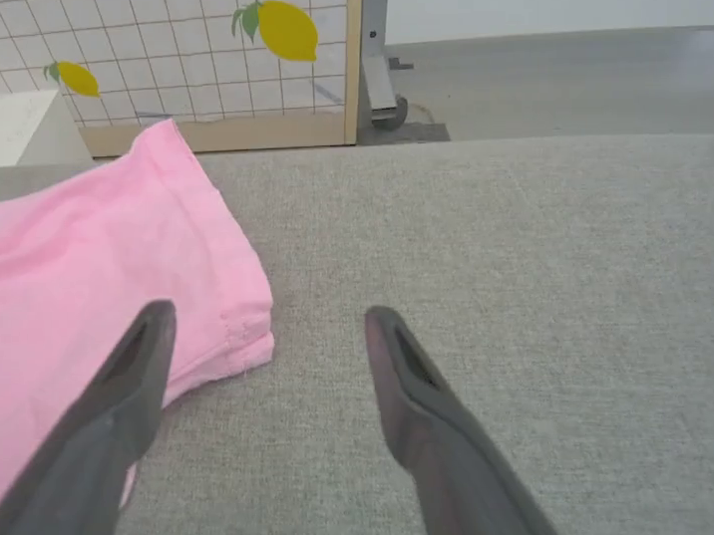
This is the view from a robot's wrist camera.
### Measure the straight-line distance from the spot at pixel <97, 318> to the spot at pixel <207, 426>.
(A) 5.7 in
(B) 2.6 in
(B)

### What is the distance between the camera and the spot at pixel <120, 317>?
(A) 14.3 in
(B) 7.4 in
(B)

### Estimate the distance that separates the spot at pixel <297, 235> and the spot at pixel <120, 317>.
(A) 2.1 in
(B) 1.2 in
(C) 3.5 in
(C)

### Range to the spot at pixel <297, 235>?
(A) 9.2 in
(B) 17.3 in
(A)

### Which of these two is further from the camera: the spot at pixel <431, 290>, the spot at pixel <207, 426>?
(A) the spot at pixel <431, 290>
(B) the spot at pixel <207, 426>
(A)

